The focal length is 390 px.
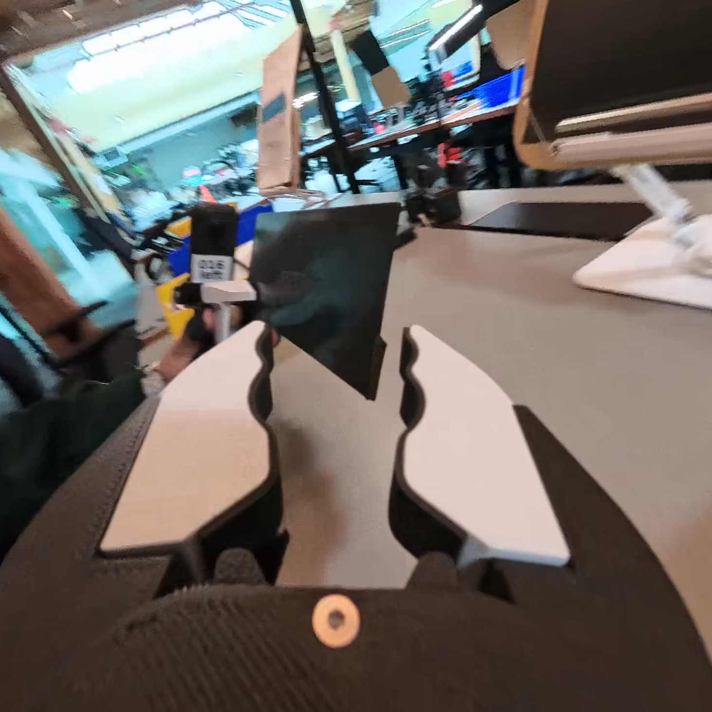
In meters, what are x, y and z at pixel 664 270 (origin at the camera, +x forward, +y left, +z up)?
(0.385, -0.291, 0.082)

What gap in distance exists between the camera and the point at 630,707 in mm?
46

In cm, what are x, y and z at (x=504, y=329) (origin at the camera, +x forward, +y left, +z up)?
(40.1, -14.8, 2.7)

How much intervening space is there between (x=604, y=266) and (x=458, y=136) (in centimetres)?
271.8

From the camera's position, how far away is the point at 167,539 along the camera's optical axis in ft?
0.20

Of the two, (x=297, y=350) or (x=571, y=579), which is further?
(x=297, y=350)

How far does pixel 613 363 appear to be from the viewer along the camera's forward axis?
31.5 centimetres

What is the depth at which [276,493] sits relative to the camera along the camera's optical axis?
0.251ft

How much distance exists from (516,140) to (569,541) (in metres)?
0.43

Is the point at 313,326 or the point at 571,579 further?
the point at 313,326

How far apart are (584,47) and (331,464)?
395 mm

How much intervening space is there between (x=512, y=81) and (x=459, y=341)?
2162mm

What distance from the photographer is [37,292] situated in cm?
155.5

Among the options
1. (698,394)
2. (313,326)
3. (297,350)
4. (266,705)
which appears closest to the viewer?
(266,705)

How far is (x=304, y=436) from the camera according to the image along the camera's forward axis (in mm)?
368

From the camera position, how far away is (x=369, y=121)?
4910 millimetres

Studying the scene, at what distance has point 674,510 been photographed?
0.22 meters

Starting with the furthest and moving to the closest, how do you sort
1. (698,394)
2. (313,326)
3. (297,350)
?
(297,350) > (698,394) > (313,326)

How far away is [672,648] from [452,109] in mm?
2919

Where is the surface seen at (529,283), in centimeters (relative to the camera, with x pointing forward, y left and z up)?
(46.0, -19.7, 8.5)

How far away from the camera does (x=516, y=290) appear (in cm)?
45.8

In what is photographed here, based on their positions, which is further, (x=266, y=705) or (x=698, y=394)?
(x=698, y=394)
